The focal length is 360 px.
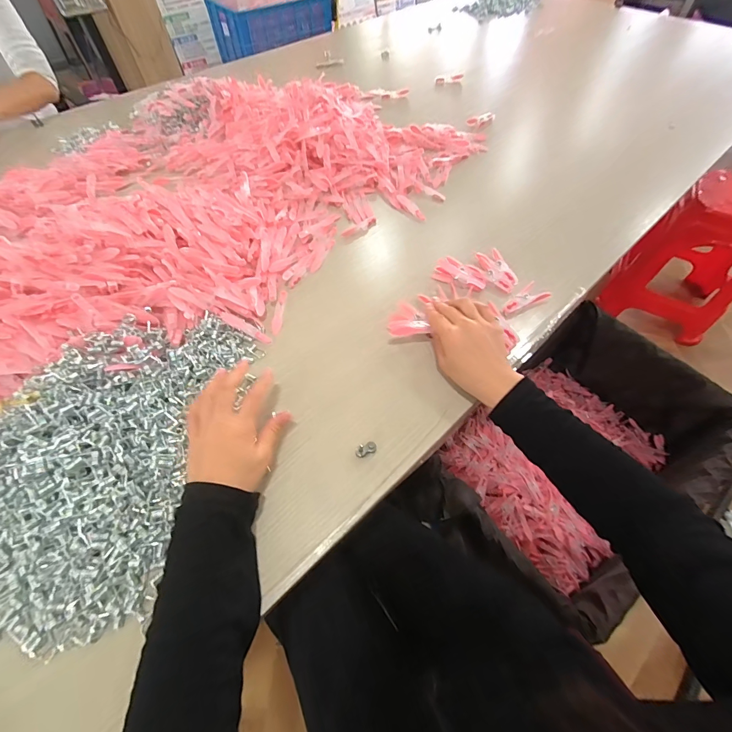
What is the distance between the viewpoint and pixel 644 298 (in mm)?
1345

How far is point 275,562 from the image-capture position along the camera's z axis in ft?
1.143

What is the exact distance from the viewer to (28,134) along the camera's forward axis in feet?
2.618

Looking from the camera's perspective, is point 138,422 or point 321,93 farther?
point 321,93

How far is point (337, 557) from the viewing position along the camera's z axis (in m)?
0.524

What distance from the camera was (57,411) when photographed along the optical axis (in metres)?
0.375

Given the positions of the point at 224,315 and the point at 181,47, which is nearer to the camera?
the point at 224,315

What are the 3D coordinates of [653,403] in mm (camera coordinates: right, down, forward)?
(761, 100, 943)

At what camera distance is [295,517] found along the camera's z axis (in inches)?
14.55

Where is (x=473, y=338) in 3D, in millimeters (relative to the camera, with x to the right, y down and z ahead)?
(124, -31, 410)

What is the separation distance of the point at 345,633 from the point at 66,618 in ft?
1.023

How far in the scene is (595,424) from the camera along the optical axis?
99.9cm

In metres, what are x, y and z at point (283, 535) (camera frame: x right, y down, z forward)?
(-0.084, 0.172, 0.361)

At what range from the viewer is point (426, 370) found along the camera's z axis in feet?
1.489

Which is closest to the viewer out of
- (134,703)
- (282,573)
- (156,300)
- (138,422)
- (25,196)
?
(134,703)

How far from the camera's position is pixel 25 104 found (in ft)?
2.684

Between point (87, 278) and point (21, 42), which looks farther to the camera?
point (21, 42)

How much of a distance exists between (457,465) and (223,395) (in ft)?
2.045

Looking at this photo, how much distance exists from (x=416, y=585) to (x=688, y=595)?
1.032 feet

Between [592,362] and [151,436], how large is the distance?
107.2 centimetres

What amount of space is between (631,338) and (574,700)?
2.968 feet

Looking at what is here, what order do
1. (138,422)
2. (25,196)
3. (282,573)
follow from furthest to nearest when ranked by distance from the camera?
(25,196) → (138,422) → (282,573)

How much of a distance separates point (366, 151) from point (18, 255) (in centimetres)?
57.6
